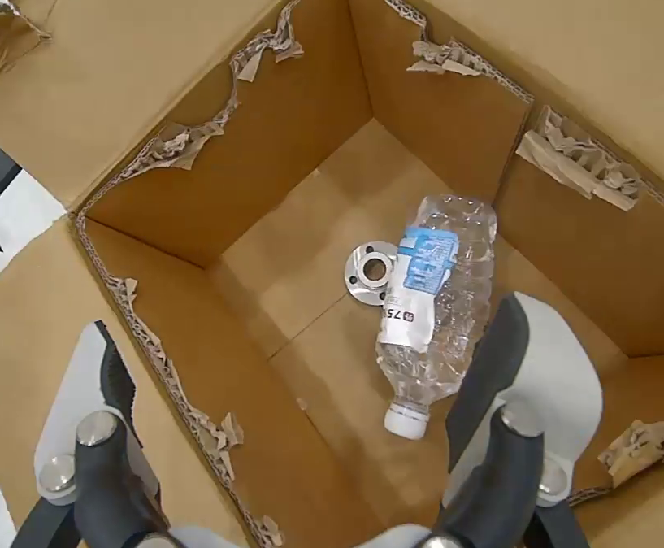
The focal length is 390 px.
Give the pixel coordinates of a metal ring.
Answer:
(369, 275)

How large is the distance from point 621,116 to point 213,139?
0.781 ft

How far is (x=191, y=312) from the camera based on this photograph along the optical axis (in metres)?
0.30

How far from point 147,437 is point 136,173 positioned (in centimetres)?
16.4

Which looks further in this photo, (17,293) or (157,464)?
(17,293)

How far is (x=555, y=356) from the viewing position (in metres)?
0.08

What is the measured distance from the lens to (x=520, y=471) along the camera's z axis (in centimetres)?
6.8

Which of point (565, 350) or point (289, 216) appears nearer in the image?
point (565, 350)

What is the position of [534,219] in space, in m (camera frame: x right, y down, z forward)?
(0.134, -0.034, 0.261)

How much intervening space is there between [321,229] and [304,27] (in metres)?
0.17

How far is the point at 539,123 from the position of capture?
19.2 cm

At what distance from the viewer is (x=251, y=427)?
0.806ft

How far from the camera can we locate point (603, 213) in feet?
0.65

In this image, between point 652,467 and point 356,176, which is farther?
point 356,176

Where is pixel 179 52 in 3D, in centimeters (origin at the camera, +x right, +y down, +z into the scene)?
(-9.3, -13.4, 23.5)

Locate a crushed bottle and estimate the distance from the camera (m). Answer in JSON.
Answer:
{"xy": [437, 292], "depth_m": 0.289}

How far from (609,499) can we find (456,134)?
217 mm

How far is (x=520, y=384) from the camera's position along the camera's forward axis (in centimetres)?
8.0

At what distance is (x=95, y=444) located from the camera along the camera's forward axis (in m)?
0.07
